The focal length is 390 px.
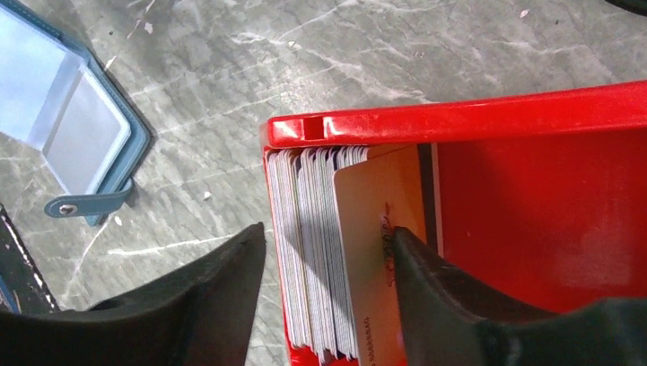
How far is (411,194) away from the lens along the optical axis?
0.158 m

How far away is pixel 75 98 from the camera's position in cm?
27.7

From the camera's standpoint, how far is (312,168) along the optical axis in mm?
128

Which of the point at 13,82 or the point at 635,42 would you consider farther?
the point at 13,82

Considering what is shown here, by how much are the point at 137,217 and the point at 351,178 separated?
0.216 meters

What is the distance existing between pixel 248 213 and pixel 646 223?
0.197 m

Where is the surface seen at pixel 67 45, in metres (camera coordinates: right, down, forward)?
(-0.172, -0.093, 0.269)

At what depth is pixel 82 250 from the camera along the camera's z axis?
1.074 feet

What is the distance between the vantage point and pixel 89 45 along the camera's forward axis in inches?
10.93

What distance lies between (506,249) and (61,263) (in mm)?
358

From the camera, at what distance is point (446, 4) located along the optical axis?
0.167 metres

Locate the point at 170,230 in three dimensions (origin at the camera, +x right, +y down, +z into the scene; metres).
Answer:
(-0.106, 0.033, 0.274)

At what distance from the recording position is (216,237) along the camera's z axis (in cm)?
25.4

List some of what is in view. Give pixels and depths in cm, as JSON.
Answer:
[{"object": "red bin", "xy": [564, 206], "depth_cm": 15.9}, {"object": "credit cards", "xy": [309, 260], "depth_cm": 13.7}]

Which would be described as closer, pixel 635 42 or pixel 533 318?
pixel 533 318

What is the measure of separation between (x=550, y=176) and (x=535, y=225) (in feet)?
0.074

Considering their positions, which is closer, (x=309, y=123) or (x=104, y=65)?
(x=309, y=123)

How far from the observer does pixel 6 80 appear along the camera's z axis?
28.0cm
